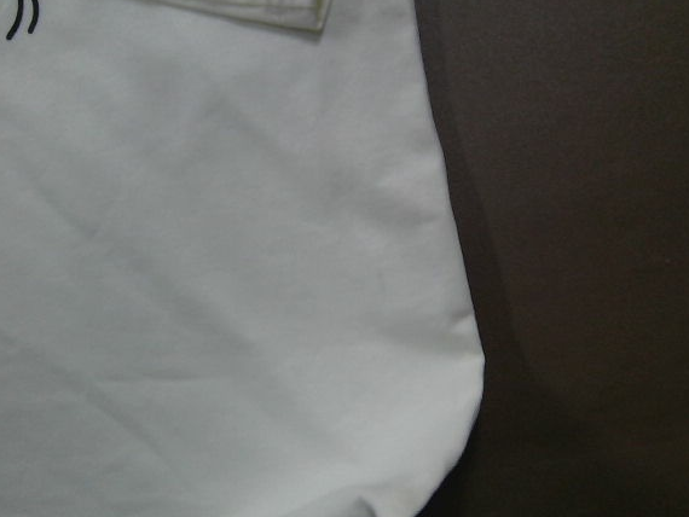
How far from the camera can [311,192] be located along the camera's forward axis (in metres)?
0.207

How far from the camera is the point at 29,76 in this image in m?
0.225

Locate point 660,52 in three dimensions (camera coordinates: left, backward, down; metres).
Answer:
(-0.106, -0.187, -0.069)

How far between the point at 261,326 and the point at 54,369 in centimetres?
9.0

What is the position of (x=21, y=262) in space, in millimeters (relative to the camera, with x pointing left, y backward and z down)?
(133, -228, 2)

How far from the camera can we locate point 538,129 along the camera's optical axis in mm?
194

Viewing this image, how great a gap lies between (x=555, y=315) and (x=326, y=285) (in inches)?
3.19

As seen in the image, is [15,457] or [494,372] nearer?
[494,372]

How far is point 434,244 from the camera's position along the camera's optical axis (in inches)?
7.80

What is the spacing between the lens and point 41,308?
0.745ft

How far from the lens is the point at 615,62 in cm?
18.9

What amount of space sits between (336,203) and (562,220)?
7.9cm

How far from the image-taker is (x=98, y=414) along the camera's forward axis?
0.736ft

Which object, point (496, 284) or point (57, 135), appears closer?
point (496, 284)

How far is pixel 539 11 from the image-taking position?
19.3 centimetres

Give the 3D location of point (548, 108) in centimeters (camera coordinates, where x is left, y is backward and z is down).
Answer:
(-7.0, -19.3, -5.2)

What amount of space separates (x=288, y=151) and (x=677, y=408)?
16.2 centimetres

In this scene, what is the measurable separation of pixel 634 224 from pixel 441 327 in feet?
0.241

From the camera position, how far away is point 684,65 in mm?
186

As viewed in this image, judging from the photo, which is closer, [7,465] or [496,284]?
[496,284]
